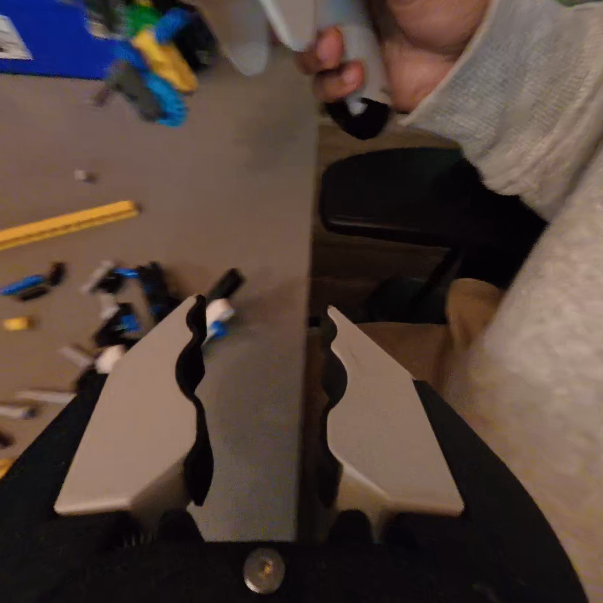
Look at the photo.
depth of the long yellow beam at (52, 226)
(in cm)
21.5
Roughly how far is the black chair at (391, 203) from the long yellow beam at (52, 226) in the actual scene in cm?
23.3
Tell me the distance from the viewpoint to the grey sleeve at (567, 151). (in cm)
22.0
From the camera's viewpoint, is pixel (246, 509) closer in than the black chair at (391, 203)? Answer yes or no.
yes
Calculate the distance from pixel (234, 147) to the grey sleeve at (567, 151). (in cm)
21.6
